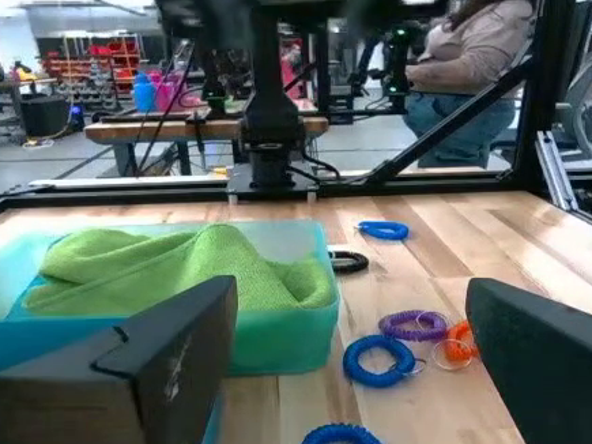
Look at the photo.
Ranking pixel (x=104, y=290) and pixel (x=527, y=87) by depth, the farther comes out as pixel (x=527, y=87).
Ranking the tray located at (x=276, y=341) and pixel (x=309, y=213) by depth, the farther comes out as pixel (x=309, y=213).
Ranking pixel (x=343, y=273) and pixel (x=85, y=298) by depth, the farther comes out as pixel (x=343, y=273).
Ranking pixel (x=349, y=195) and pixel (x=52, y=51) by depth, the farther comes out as pixel (x=52, y=51).
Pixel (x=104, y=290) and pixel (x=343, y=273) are 0.228 m apart.
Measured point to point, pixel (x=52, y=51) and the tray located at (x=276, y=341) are 4.450 m apart.
